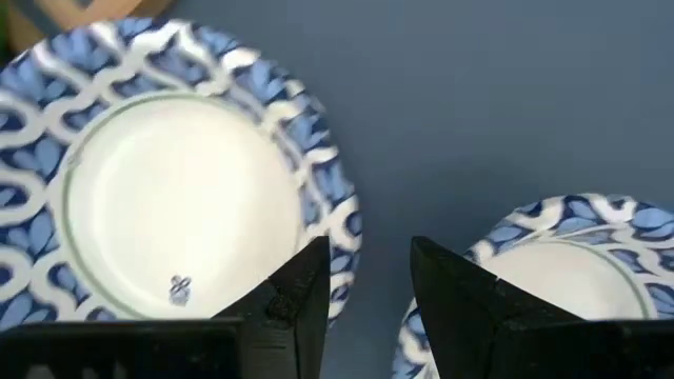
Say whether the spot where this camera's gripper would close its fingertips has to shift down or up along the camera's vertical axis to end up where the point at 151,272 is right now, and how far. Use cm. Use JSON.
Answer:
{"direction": "down", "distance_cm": 2.7}

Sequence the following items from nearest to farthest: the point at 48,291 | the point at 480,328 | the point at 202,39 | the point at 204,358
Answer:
the point at 204,358, the point at 480,328, the point at 202,39, the point at 48,291

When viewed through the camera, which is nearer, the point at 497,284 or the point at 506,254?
the point at 497,284

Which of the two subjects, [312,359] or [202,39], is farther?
[202,39]

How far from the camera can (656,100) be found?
0.678 ft

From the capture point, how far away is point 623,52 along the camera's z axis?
0.203m

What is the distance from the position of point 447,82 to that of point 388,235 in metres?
0.097

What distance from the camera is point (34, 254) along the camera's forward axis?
0.560 ft

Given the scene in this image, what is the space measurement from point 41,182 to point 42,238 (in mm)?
29

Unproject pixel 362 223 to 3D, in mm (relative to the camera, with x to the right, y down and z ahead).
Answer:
(14, 19, 204)

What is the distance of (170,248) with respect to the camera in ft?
0.639

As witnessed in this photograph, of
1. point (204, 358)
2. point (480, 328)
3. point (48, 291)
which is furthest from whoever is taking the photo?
point (48, 291)

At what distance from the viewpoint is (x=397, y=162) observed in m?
0.202

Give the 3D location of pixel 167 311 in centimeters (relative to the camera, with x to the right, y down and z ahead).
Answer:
(-10.0, 6.9, 19.6)

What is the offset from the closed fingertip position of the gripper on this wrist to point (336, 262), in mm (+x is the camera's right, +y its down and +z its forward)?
(-12, 13, 43)

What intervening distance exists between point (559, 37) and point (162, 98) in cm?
22.8

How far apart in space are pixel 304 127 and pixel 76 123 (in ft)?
0.390

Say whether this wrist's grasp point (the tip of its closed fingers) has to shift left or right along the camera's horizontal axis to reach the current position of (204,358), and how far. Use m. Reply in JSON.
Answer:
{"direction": "left", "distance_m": 0.024}

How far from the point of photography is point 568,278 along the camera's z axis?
0.202 meters

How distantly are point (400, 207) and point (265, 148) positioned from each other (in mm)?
86

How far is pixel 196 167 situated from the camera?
0.191 m

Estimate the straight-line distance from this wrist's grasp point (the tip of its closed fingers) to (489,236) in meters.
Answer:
0.073

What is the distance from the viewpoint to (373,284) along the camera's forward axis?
207 millimetres

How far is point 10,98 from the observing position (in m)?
0.150

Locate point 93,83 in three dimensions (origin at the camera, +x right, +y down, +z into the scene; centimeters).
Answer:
(-11.5, -5.0, 15.7)

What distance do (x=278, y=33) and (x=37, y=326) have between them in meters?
0.189

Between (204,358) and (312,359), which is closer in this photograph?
(204,358)
